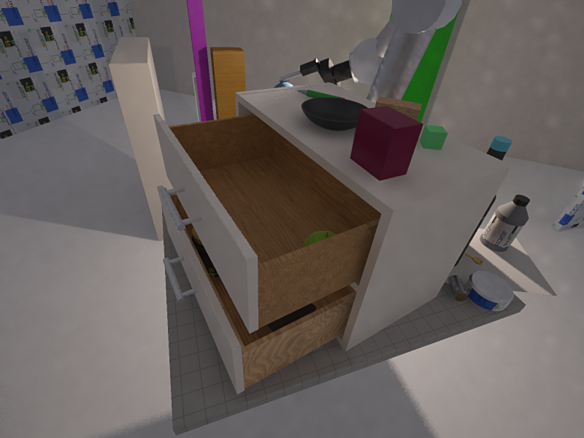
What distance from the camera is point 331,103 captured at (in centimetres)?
55.9

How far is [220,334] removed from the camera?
424mm

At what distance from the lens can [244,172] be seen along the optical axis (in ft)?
2.188

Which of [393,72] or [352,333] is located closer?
[352,333]

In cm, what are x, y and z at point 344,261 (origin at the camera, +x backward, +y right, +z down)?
(-39.8, 6.8, 5.6)

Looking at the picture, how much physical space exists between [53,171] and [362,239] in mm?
2576

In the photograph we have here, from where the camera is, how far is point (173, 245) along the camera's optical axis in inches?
27.99

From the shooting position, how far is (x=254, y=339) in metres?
0.524

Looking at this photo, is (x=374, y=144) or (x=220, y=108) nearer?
(x=374, y=144)

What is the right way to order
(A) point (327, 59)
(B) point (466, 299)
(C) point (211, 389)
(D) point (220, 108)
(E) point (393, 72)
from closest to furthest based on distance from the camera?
1. (C) point (211, 389)
2. (B) point (466, 299)
3. (E) point (393, 72)
4. (A) point (327, 59)
5. (D) point (220, 108)

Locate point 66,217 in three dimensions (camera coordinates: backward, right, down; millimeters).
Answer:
(-1813, -1345, -11)

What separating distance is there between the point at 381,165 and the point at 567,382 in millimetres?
1502

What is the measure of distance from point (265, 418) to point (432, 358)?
0.722 metres

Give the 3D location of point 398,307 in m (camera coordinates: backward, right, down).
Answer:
(-0.550, 0.192, 0.160)

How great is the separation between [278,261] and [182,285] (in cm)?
37.6

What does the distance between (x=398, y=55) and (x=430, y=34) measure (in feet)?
0.228

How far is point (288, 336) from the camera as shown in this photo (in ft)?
1.436

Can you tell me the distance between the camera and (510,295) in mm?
614

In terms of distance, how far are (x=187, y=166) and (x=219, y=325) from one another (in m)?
0.223

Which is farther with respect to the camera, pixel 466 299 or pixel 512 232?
pixel 512 232

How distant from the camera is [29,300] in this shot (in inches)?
53.68

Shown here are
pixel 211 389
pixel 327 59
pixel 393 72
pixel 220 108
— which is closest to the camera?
pixel 211 389

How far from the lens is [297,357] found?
50.0cm
